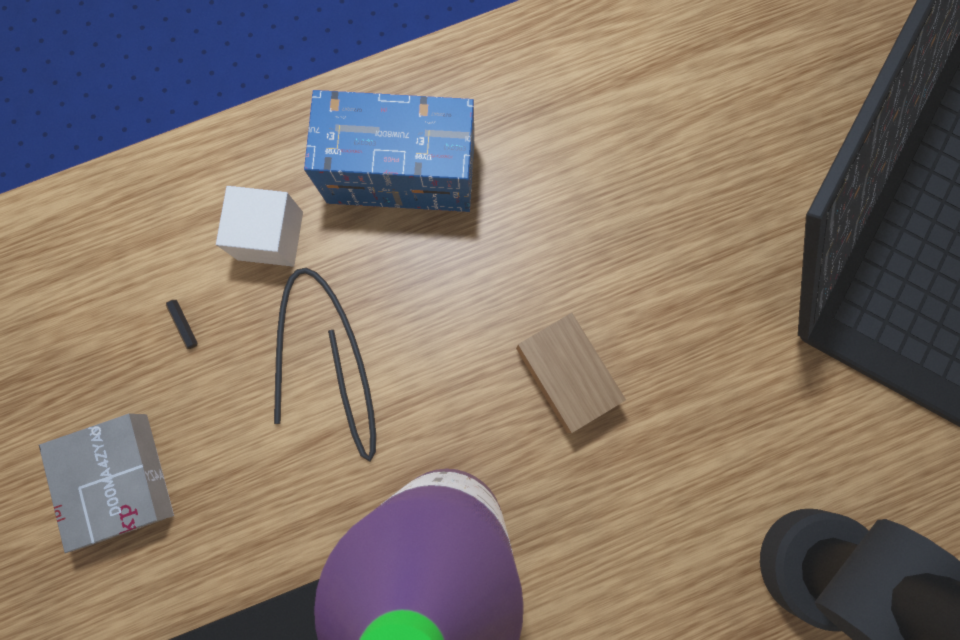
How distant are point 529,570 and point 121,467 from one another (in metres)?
0.313

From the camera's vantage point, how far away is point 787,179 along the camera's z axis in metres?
0.553

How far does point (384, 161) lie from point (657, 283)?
0.780 ft

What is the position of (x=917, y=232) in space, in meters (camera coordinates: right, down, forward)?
(0.352, -0.070, 0.532)

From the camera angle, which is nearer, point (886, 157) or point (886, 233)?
point (886, 157)

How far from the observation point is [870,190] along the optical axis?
47.6cm

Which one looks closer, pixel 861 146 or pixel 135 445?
pixel 861 146

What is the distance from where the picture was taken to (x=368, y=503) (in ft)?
1.674

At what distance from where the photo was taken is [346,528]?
507mm

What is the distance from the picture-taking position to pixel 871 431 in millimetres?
519

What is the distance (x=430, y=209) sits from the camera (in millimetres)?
548

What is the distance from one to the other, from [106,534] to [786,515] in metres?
0.503

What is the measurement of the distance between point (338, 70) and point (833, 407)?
0.494 m

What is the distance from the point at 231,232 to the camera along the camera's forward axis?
0.497 meters

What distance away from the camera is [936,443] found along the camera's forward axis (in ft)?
1.699

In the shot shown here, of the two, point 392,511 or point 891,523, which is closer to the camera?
point 392,511

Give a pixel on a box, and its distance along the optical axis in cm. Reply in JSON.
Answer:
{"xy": [105, 481], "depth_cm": 48.5}

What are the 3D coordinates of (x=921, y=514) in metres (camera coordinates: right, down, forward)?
(0.340, 0.150, 0.509)
